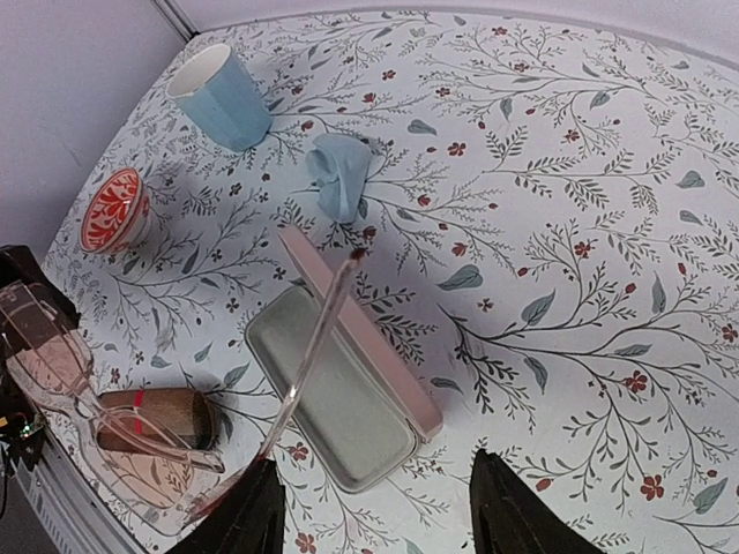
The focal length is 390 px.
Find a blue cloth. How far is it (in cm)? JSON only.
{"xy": [340, 158], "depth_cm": 32.4}
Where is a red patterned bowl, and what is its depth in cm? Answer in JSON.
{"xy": [121, 193], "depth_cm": 43.0}
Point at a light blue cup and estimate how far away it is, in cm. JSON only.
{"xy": [214, 89], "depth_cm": 32.9}
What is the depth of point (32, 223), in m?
0.537
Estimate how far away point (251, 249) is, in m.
0.364
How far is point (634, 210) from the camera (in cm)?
26.4
